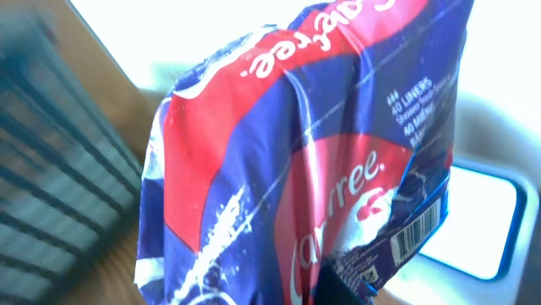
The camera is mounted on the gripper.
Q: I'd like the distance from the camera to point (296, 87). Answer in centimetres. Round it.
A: Around 7 centimetres.
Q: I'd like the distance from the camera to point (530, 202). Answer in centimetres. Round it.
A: Around 20 centimetres.
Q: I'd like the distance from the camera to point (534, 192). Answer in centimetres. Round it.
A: Around 21 centimetres.
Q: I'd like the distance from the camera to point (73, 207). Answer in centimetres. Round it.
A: Around 33 centimetres.
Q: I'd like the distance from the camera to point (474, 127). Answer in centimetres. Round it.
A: Around 26 centimetres.
